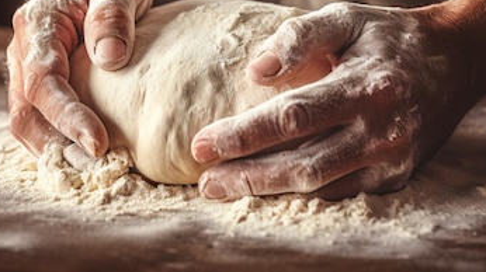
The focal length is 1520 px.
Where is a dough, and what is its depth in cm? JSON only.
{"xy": [180, 80], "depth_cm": 102.9}
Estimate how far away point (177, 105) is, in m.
1.02
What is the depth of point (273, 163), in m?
0.97
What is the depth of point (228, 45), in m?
1.04
